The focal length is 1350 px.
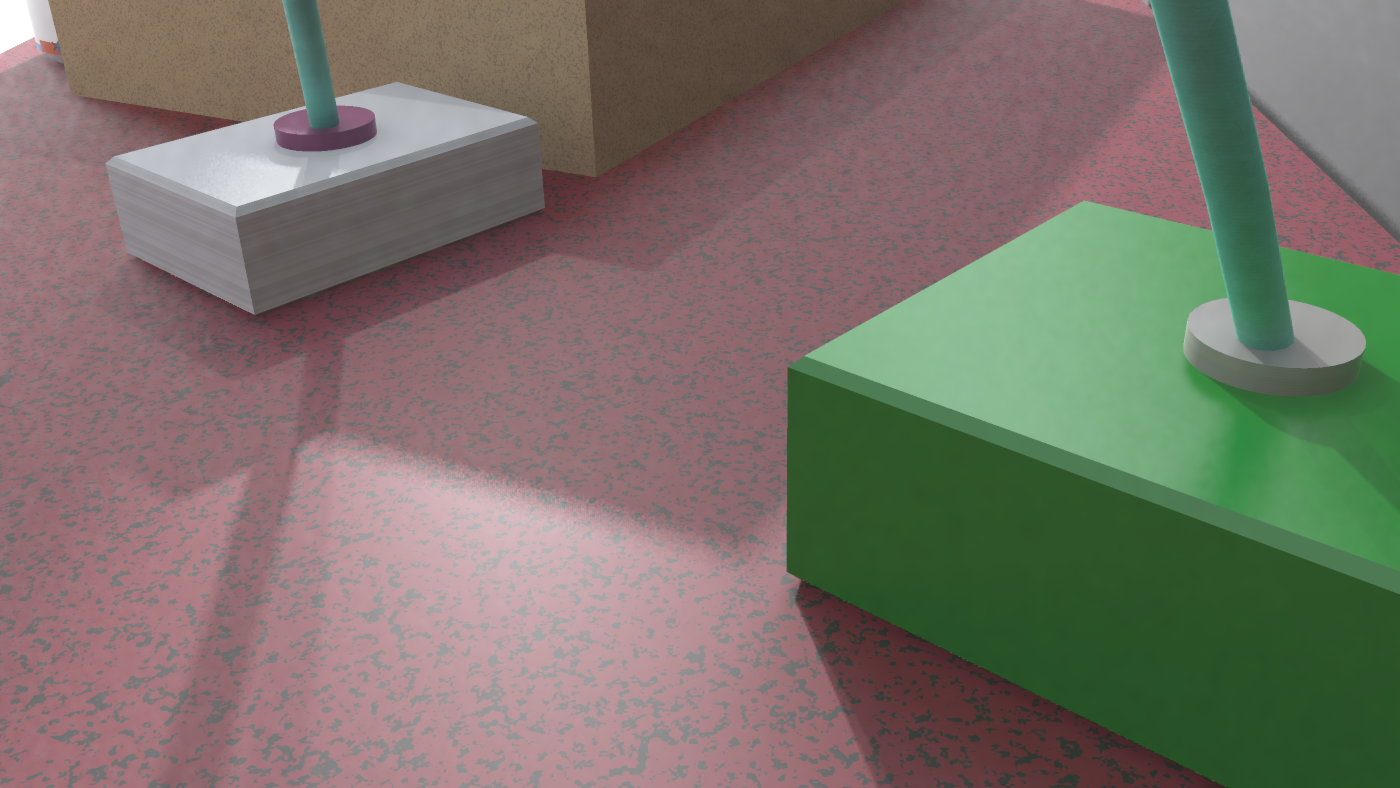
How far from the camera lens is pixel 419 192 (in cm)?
38.9

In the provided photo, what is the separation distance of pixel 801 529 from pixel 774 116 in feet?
0.99

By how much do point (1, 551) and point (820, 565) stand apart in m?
0.16

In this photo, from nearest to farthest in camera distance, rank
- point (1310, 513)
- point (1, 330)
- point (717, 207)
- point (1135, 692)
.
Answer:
point (1310, 513), point (1135, 692), point (1, 330), point (717, 207)

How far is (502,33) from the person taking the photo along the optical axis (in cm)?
45.2

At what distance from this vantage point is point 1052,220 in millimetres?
284

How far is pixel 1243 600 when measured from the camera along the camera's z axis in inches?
7.39

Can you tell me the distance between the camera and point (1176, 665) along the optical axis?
0.20 m

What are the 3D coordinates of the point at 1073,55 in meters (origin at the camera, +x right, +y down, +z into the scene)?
(0.162, -0.146, 0.585)

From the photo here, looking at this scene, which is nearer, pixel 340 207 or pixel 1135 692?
pixel 1135 692

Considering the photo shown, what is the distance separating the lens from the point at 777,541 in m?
0.27

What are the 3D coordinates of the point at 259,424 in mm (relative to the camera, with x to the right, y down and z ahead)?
(-102, 7, 312)

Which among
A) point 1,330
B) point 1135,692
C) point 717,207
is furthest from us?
point 717,207

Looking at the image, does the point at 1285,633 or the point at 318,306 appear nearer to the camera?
the point at 1285,633

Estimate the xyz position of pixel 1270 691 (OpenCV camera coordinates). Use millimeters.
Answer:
(80, 42, 190)

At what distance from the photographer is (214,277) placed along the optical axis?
36.9cm

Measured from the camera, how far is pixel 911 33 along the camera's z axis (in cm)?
62.7

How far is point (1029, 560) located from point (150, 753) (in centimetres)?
14.3

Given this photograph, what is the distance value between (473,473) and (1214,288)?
0.15 metres

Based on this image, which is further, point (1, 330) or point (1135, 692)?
point (1, 330)

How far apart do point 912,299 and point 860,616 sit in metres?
0.06

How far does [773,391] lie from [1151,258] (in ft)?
0.31

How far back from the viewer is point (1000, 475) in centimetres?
20.9
